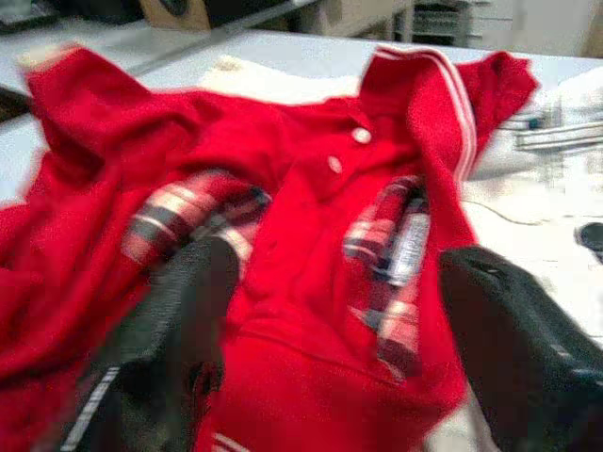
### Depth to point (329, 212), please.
0.244 m.

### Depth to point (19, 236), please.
0.205 m.

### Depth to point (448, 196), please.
0.205 m.

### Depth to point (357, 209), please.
0.245 m.

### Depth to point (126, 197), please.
0.213 m.

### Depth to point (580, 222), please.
0.222 m.

